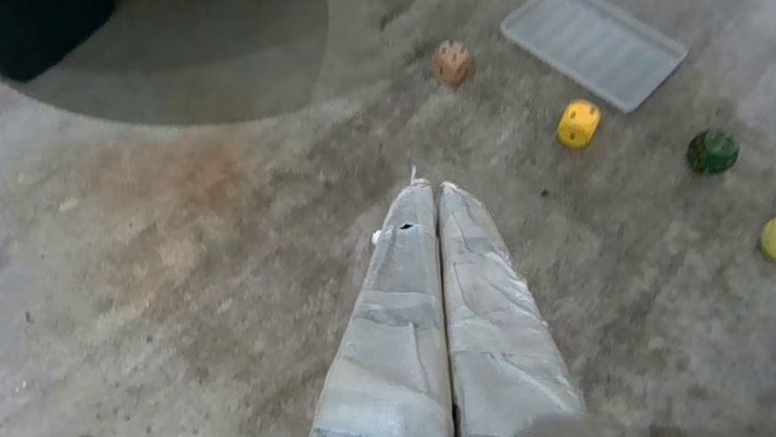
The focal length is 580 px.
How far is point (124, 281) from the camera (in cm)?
77.2
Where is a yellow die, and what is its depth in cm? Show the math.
Position in the image: (583, 114)
Edges: (569, 146), (588, 102)
Span in the image = sqrt((588 - 569)^2 + (146 - 102)^2) = 48 px
True span ≈ 6.8 cm
Depth = focal length * true span / span in the image = 580 * 6.8 / 48 = 82.2 cm
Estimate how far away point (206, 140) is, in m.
0.884
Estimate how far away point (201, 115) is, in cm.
90.6
